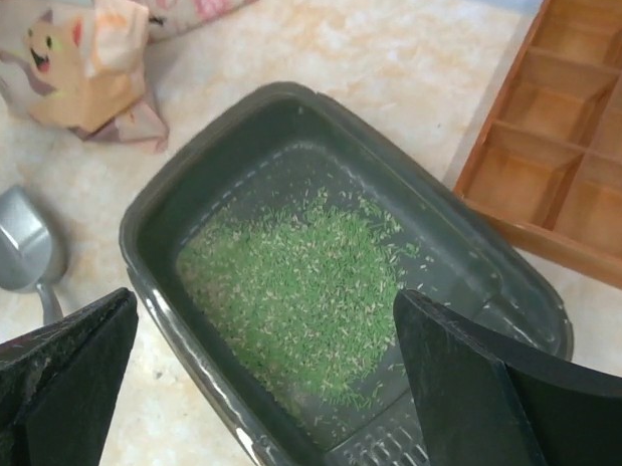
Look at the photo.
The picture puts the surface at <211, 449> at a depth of 403 mm.
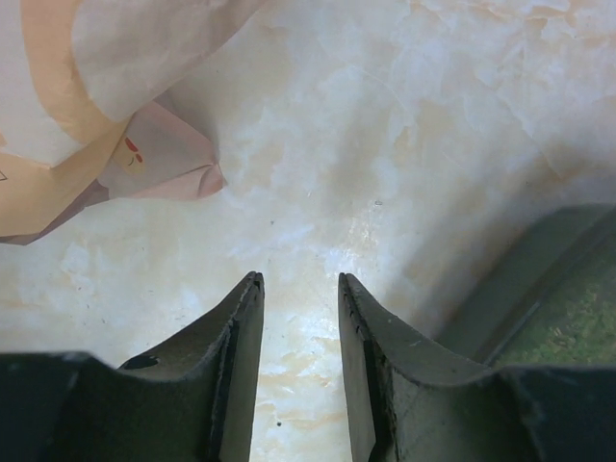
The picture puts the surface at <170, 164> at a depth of 202 mm.
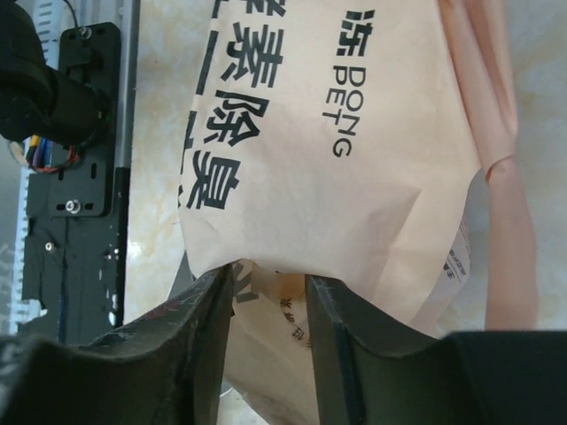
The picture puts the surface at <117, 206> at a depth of 371 mm.
